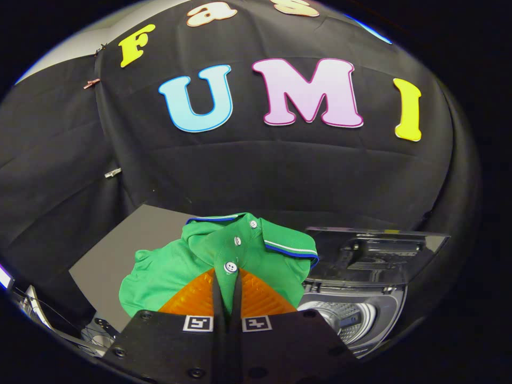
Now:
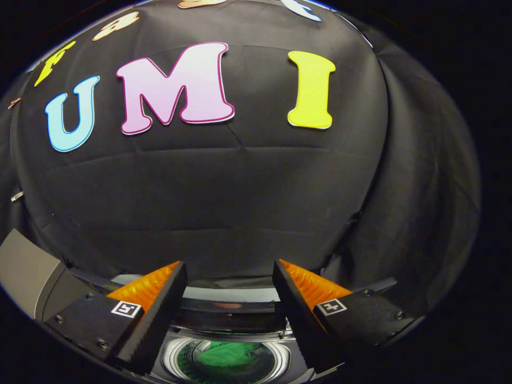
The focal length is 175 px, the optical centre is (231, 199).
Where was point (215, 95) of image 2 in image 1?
[349, 106]
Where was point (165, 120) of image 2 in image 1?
[308, 119]
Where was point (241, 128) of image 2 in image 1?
[364, 134]
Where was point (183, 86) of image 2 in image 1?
[324, 94]
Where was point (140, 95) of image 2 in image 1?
[284, 93]
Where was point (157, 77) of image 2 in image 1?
[300, 81]
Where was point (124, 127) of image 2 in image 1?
[267, 118]
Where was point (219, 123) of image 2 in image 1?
[351, 128]
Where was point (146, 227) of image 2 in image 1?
[269, 206]
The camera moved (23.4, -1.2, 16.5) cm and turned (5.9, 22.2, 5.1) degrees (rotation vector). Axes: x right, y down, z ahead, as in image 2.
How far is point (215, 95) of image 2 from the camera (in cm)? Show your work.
Same point in image 1: (349, 106)
Lens distortion: too large to triangulate
Estimated depth: about 42.8 cm
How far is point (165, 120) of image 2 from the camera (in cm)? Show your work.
Same point in image 1: (308, 119)
Lens distortion: too large to triangulate
Estimated depth: about 47.4 cm
